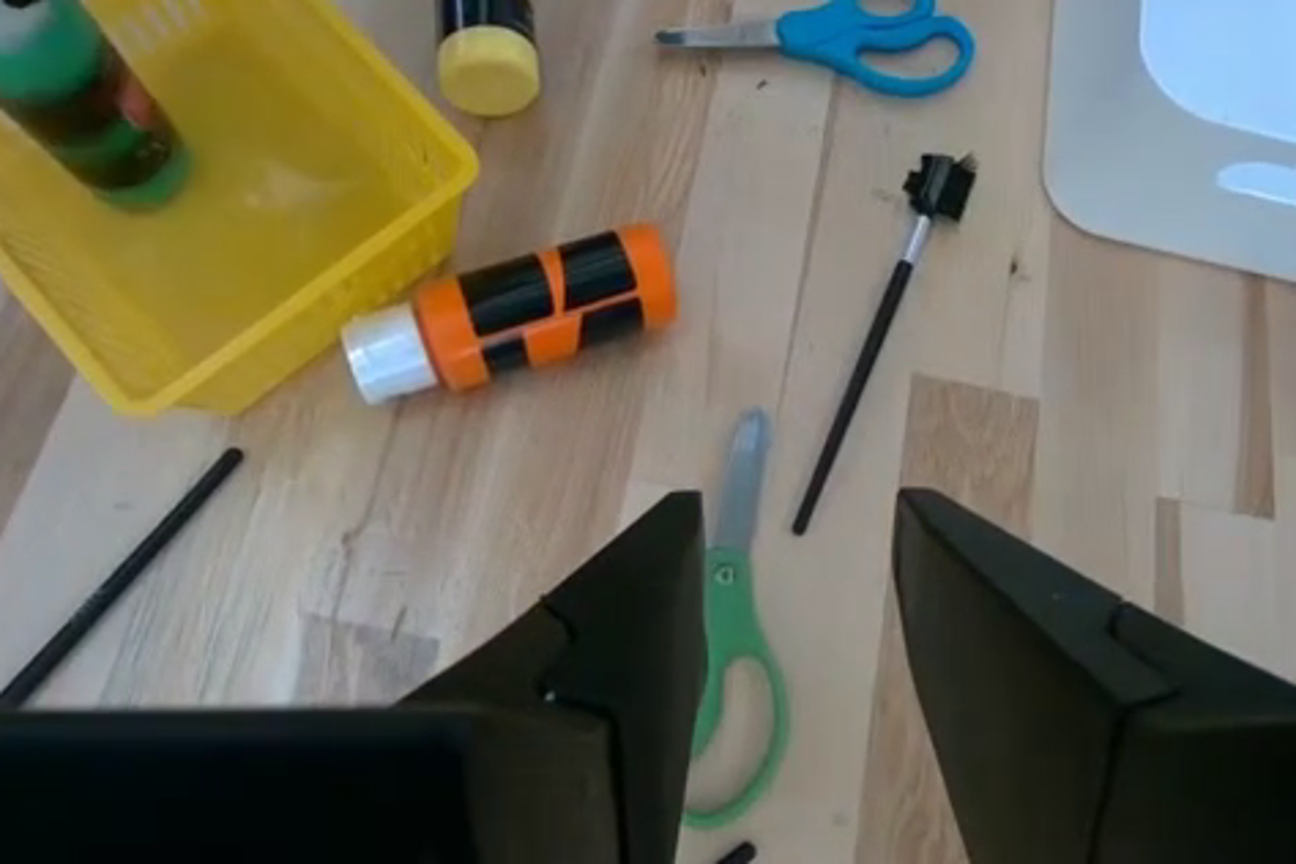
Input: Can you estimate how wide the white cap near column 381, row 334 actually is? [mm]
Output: around 21 mm
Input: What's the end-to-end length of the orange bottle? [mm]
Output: around 97 mm
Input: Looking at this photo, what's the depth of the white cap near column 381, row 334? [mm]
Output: around 258 mm
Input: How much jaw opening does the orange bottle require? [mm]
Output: around 30 mm
